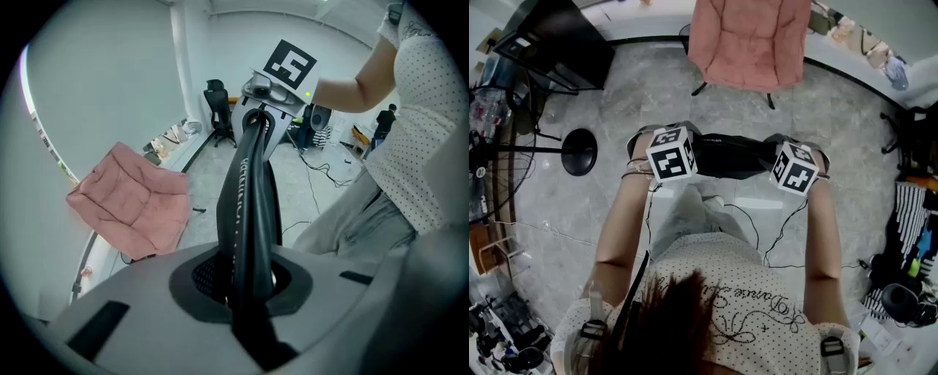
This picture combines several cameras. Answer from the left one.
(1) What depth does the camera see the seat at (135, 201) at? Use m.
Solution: 0.71
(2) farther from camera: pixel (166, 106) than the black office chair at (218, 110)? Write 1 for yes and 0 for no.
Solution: 0
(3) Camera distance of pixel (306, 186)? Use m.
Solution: 1.40
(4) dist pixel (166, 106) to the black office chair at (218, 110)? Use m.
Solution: 0.80
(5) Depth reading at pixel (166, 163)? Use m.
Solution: 1.20
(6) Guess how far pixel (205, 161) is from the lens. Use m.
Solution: 1.83
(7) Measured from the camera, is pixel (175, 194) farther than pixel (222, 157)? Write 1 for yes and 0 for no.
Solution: 0
